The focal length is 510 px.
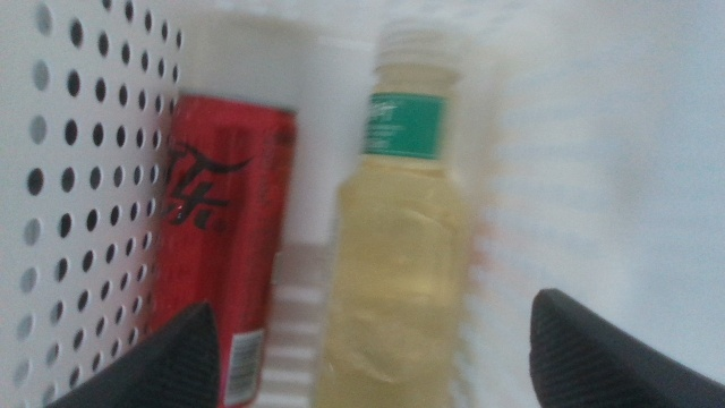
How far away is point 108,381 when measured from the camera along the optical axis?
0.082 metres

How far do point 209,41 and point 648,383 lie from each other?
244 mm

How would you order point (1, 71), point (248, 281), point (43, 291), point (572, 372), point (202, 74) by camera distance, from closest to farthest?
point (572, 372), point (1, 71), point (43, 291), point (248, 281), point (202, 74)

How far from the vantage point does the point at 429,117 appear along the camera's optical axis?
23.9cm

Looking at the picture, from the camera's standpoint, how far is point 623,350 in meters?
0.088

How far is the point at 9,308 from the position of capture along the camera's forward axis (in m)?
0.159

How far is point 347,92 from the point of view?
26.2cm

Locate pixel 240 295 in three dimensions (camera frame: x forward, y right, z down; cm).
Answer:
(23.3, -5.8, 4.0)

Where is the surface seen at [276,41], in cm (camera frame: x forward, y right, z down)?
(25.8, -4.6, -8.3)

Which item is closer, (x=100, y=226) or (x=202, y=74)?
(x=100, y=226)

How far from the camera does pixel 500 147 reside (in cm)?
28.1

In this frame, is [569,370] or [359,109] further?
[359,109]

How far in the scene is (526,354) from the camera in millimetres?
289

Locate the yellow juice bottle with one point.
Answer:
(399, 261)

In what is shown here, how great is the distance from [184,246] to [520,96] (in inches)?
7.47

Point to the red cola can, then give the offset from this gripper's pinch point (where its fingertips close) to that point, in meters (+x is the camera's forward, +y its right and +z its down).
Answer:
(221, 243), offset (0.111, -0.069, -0.012)

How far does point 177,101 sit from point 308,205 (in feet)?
0.266

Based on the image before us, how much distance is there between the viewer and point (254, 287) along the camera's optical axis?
0.237m

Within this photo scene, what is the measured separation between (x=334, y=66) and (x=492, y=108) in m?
0.088
